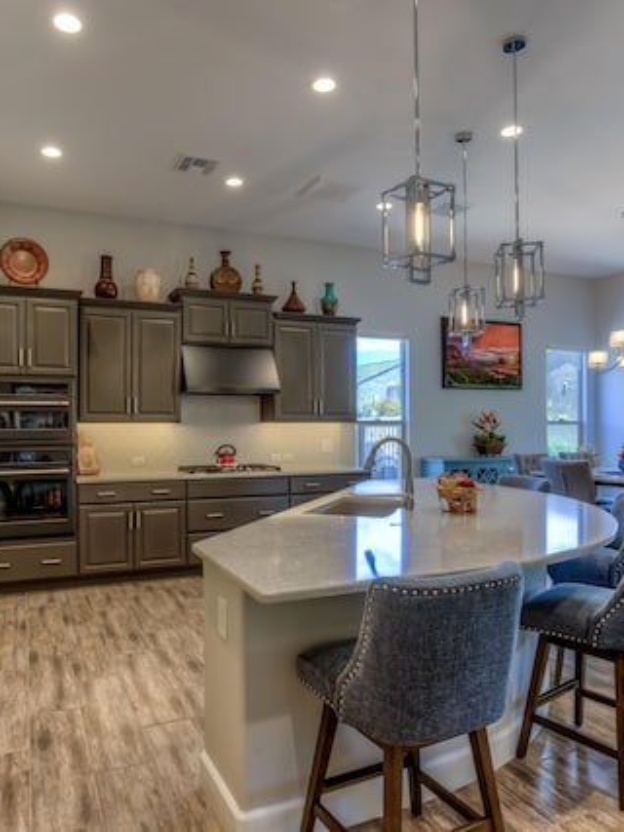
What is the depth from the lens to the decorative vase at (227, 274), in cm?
593.0
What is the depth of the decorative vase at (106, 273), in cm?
545.1
